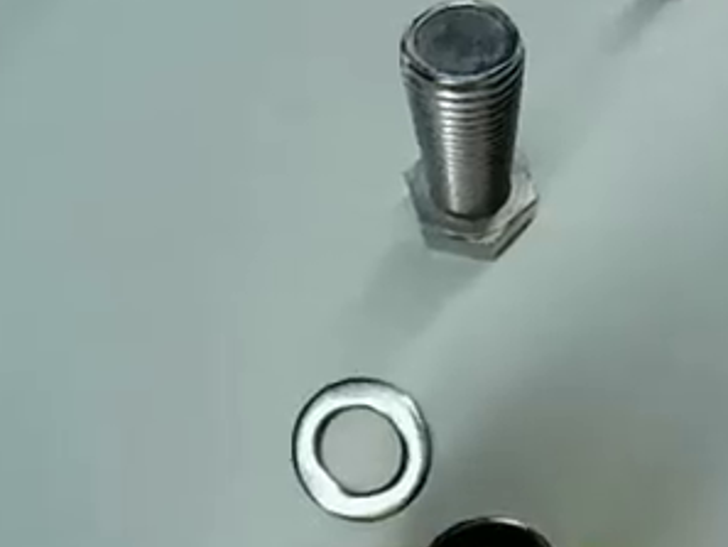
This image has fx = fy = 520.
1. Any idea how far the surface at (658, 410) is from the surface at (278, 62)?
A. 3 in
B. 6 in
B
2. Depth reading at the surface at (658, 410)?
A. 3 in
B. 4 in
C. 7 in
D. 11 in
B
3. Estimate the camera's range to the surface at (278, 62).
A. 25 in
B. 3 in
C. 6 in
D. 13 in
C
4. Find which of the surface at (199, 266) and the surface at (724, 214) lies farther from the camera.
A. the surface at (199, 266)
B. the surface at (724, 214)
A
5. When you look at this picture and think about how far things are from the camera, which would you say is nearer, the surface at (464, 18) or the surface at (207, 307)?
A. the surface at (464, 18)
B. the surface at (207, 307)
A
